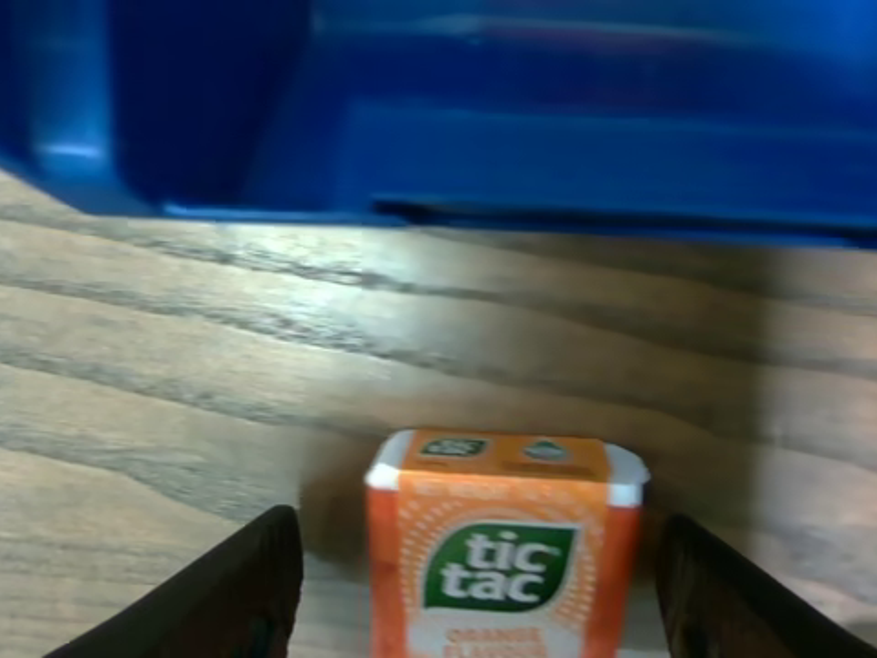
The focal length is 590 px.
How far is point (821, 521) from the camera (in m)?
0.10
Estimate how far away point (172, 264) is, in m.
0.09
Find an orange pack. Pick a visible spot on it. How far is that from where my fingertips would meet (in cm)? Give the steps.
Where the fingertips would meet: pixel (467, 549), depth: about 9.6 cm
Orange pack: pixel (505, 510), depth: about 8.4 cm
Ahead = object depth - fingertip depth = 8.4 - 9.6 = -1.2 cm
Right of the fingertips: about 0.5 cm
Down from the fingertips: about -1.0 cm
Total distance = sqrt(ahead^2 + right^2 + down^2) = sqrt((-1.2)^2 + 0.5^2 + (-1.0)^2) = 1.6 cm
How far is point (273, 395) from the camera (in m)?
0.10
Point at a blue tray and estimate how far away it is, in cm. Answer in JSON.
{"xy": [781, 121], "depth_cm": 7.0}
